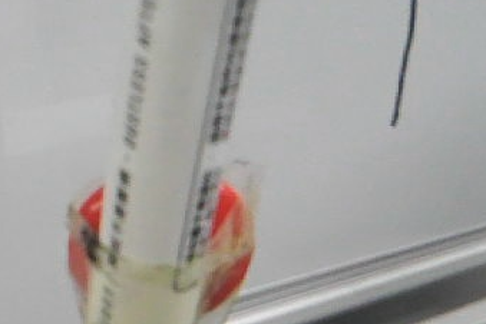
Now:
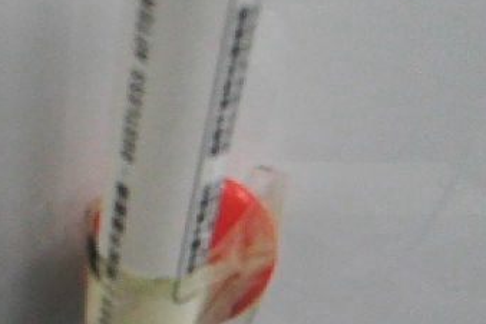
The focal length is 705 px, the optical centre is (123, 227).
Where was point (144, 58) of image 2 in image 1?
moved
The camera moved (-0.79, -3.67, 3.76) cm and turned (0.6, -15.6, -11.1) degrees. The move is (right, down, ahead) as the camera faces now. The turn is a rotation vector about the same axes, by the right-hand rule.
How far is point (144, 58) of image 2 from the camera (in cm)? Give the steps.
Same point in image 1: it moved, so can't triangulate
Depth ≈ 7.5 cm
